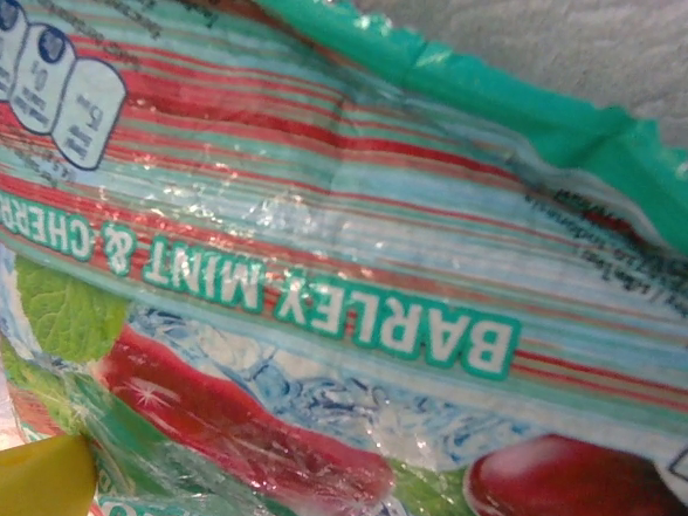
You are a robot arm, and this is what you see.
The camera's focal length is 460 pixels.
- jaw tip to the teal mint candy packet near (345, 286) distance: 5.0 centimetres
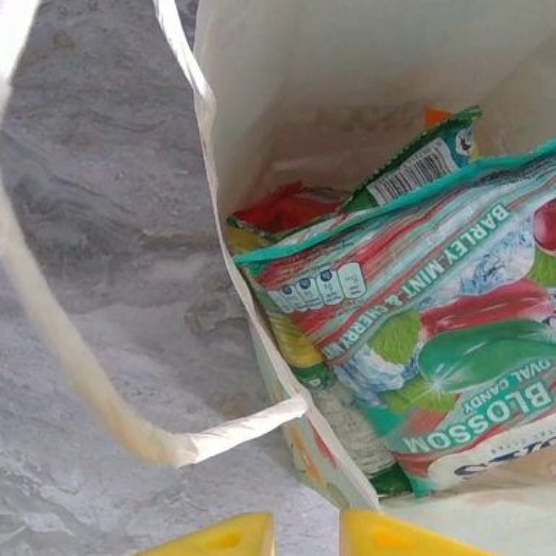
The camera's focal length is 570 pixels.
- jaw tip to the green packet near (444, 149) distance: 18.0 centimetres
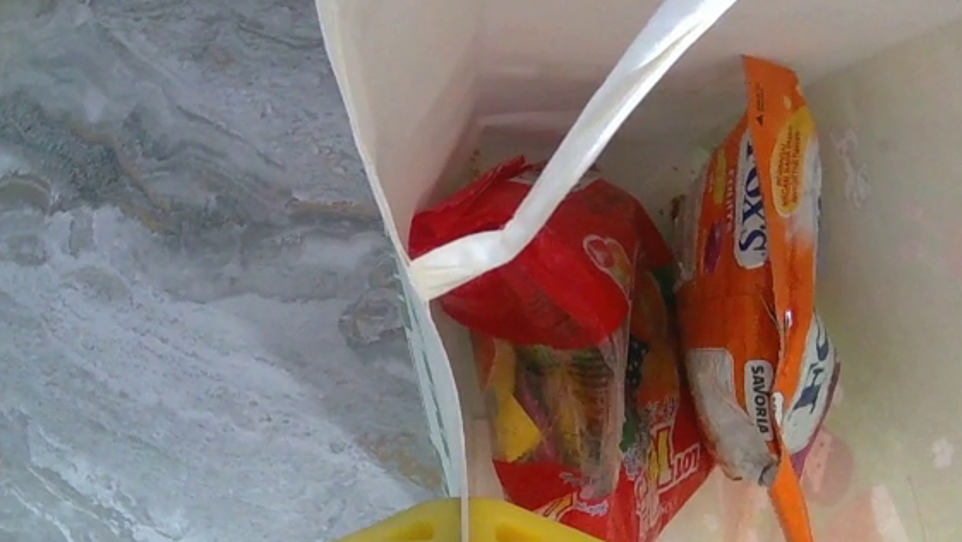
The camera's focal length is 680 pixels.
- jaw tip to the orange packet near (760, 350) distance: 12.3 centimetres
